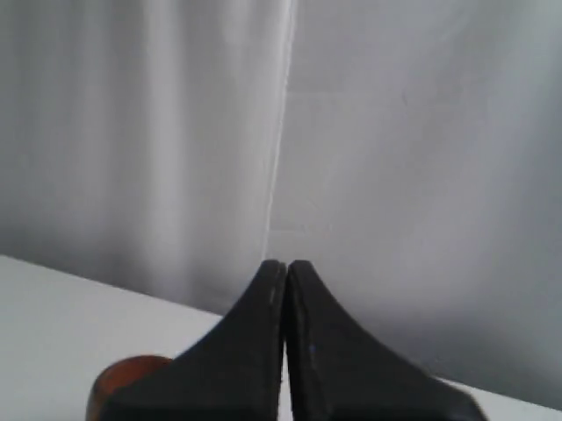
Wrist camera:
Is it the point at (174, 335) or the point at (173, 380) that's closer to the camera?

The point at (173, 380)

Do you think the point at (408, 189) or the point at (266, 345) is closer to the camera?

The point at (266, 345)

Let me know the depth of the point at (464, 167). Measure in cm. A rough figure will do. Don't use digits.

Sixty-nine centimetres

Which is the closer of the two, the point at (218, 139) or the point at (508, 88)?

The point at (508, 88)

